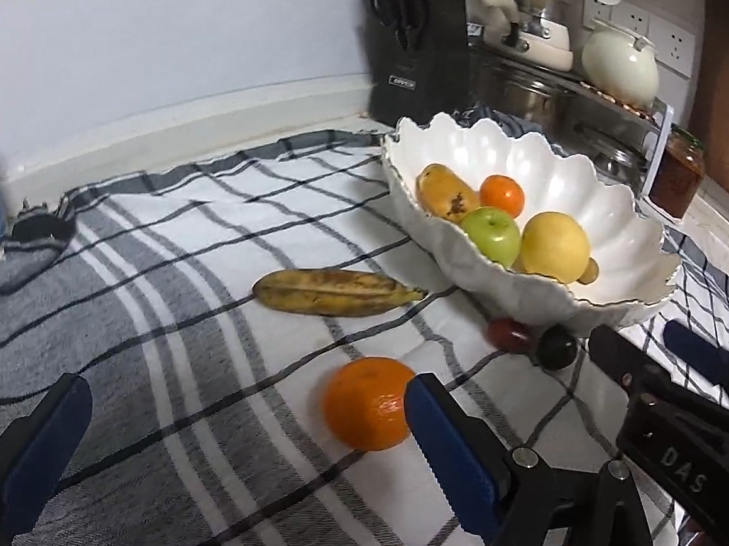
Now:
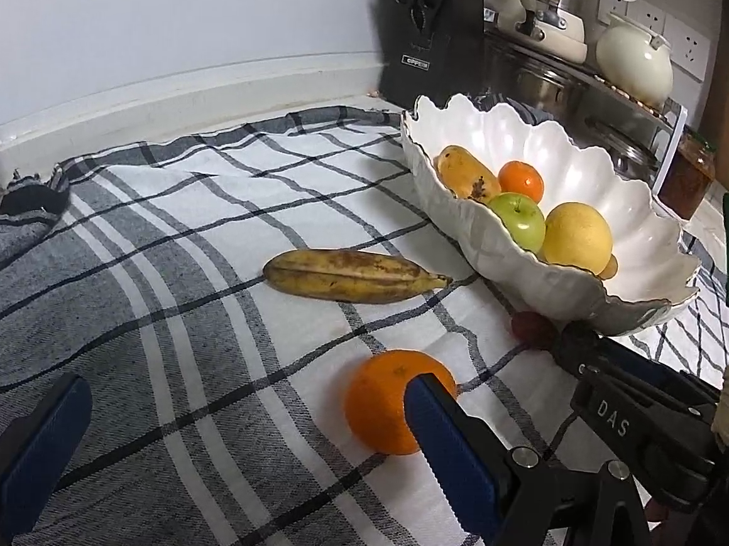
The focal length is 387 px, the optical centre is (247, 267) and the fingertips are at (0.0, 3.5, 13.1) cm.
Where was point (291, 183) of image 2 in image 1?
[281, 207]
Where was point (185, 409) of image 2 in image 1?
[183, 413]
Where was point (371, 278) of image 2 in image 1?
[350, 294]
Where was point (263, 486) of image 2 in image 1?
[252, 479]
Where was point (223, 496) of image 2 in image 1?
[216, 489]
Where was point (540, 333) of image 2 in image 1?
[516, 338]
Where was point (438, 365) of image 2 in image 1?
[408, 371]
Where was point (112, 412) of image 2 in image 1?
[118, 417]
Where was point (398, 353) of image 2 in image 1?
[372, 359]
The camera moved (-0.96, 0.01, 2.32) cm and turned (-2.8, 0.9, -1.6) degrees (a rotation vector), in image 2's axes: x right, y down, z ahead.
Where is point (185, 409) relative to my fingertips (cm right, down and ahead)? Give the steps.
In image 1: (183, 413)
Lens distortion: too large to triangulate
Depth ≈ 16.8 cm
Right of the camera ≈ -2.8 cm
Down from the camera ≈ 6.5 cm
Offset = (right, down, depth) − fingertips = (-2.8, 6.5, 16.8) − (0.0, 3.5, 13.1) = (-2.8, 3.0, 3.7) cm
Between the fingers? no
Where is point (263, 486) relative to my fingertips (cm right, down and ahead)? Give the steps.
In image 1: (252, 479)
Lens distortion: noticeable, but triangulation still works here
Corrected for the turn = (252, 479) rotated by (2.8, -0.9, 1.6) degrees = (240, 455)
Parallax in y = 455 − 486 = -31 px
Pixels from centre = 455 − 267 = 188 px
Depth = (focal length × move down − pixels from centre × move ahead) ÷ parallax = (387 × 0.01 − 188 × 2.32) ÷ (-31) = (3.87 − 436.16) ÷ (-31) = -432.29 ÷ (-31) = 13.9 cm
Right of the camera ≈ 0.7 cm
Down from the camera ≈ 8.9 cm
Offset = (right, down, depth) − fingertips = (0.7, 8.9, 13.9) − (0.0, 3.5, 13.1) = (0.7, 5.4, 0.8) cm
Between the fingers? no
